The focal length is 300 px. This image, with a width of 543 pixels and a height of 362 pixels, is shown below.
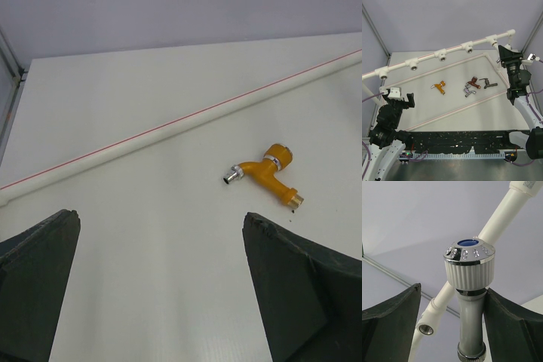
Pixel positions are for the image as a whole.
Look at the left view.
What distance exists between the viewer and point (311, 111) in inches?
21.57

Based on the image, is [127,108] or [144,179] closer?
[144,179]

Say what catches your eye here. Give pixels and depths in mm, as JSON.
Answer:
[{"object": "orange-gold faucet", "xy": [268, 172], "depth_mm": 446}]

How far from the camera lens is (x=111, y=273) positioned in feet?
1.260

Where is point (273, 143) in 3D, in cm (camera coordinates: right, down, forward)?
(15.5, -6.4, 50.7)

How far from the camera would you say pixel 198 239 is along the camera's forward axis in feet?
1.349

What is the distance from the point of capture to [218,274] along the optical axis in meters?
0.384

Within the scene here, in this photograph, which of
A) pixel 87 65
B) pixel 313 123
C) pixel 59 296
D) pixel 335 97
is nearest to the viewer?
pixel 59 296

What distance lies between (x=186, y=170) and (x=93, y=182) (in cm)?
14.9

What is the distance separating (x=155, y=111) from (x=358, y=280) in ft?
1.689

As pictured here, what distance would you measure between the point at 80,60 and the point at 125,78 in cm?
12.8

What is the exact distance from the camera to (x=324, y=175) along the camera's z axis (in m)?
0.470

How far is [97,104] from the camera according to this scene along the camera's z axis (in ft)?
1.856

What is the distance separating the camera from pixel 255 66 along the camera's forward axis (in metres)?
0.624

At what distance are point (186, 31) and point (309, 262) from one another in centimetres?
66.5

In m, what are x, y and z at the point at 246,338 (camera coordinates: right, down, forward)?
(0.076, 0.182, 0.344)

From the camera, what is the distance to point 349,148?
0.498 meters

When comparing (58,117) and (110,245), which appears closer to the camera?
(110,245)
